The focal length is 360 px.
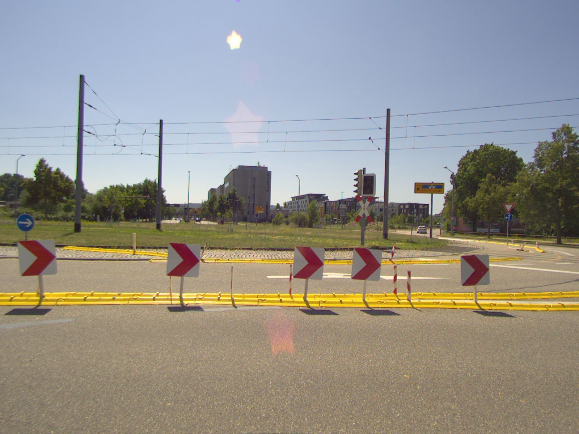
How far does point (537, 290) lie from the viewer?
735cm

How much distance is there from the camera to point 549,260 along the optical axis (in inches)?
537

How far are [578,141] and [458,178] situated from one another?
23.3 metres

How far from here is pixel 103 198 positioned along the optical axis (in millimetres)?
78274

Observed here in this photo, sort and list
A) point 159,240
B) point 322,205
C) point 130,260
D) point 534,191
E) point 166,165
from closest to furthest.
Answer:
point 130,260 → point 159,240 → point 166,165 → point 534,191 → point 322,205

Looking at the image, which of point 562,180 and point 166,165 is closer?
point 166,165

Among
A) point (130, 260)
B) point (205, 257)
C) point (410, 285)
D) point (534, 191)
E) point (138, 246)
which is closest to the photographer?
point (205, 257)

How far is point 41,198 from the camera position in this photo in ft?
191

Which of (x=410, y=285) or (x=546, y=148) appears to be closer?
(x=410, y=285)

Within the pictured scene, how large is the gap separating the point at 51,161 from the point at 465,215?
7517 cm

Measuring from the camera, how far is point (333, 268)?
5.96 metres

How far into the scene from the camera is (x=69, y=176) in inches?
2415

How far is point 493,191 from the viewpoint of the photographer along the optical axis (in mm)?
51182

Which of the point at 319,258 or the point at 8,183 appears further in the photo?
the point at 8,183

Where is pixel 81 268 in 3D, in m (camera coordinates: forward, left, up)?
(5.28, 3.16, -0.76)

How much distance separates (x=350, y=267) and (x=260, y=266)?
240cm

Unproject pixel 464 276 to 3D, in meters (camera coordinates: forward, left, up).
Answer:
(8.70, -4.17, -1.38)

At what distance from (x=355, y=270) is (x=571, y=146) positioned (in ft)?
154

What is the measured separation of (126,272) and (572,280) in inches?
421

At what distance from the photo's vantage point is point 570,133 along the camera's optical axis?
140 ft

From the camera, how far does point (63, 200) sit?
6141cm

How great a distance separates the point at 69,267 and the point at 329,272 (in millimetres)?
4103

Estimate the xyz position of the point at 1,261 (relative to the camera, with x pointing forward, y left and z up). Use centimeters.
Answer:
(786, 657, -97)
